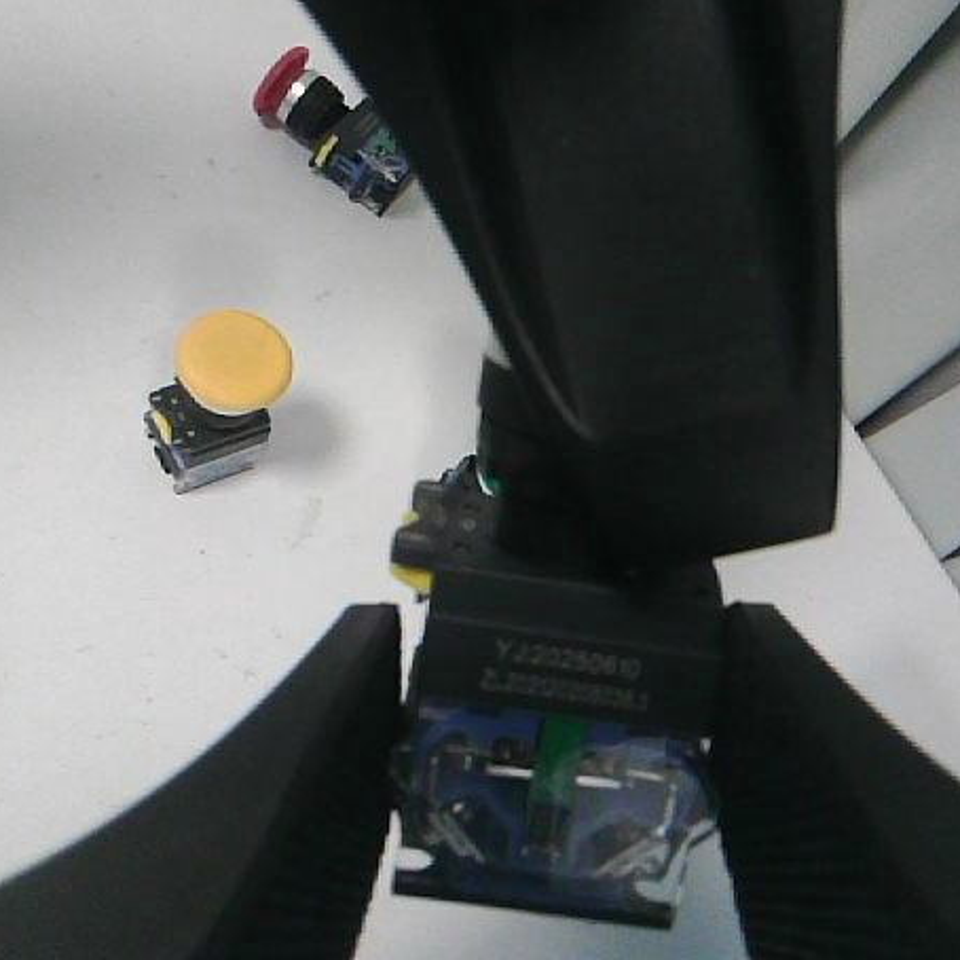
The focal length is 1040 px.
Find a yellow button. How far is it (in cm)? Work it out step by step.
Location: (235, 362)
Edges: (176, 361), (290, 361)
Apparent size = 290 - 176 = 114 px
Actual size: about 3.7 cm
Depth = focal length * actual size / apparent size = 1040 * 3.7 / 114 = 33.8 cm
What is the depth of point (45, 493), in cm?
38.2
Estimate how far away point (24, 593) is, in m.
0.365
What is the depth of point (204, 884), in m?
0.063
